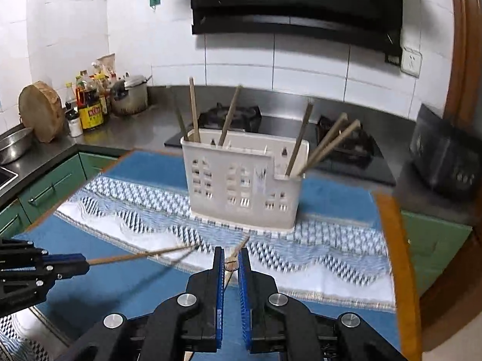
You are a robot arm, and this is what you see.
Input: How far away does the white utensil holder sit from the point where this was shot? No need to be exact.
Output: ~14 inches
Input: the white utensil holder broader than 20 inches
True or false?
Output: false
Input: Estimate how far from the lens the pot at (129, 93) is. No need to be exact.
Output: ~39 inches
